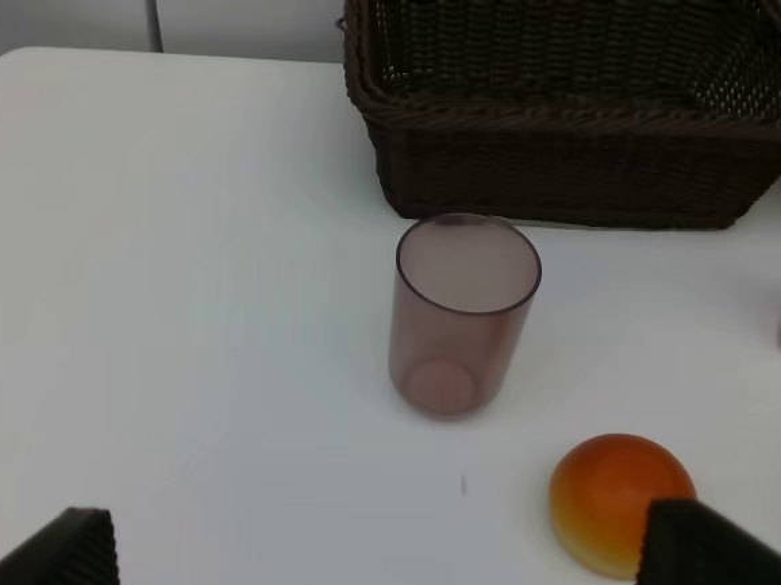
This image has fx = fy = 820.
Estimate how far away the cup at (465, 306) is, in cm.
44.1
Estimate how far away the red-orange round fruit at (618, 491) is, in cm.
40.1
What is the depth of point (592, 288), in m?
0.530
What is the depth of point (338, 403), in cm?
46.3
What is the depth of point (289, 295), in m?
0.514
